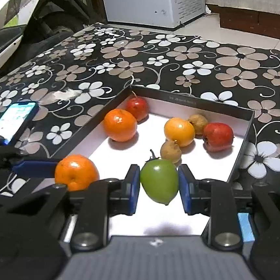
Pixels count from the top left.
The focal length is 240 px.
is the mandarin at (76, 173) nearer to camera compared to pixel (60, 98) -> Yes
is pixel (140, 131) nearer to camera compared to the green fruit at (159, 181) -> No
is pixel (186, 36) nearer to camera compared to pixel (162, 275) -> No
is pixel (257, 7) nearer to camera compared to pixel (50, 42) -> No
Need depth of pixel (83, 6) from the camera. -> 128.2 cm
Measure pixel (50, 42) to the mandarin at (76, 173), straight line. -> 114.9 cm
